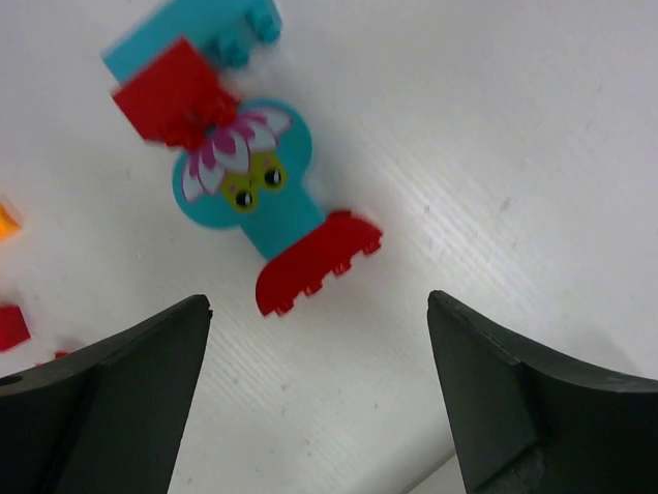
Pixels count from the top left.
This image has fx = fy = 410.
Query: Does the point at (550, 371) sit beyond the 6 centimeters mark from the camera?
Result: Yes.
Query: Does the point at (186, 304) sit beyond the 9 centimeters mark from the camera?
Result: Yes.
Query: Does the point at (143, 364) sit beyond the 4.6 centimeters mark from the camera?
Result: Yes.
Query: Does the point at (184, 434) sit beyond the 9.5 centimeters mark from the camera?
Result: Yes.
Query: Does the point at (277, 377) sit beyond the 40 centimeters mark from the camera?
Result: No.
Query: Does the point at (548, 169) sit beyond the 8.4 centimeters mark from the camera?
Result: Yes.
